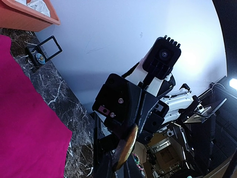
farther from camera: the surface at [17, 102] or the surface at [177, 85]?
surface at [177, 85]
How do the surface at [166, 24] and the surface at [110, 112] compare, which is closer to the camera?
surface at [110, 112]
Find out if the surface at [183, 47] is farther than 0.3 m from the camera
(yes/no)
yes
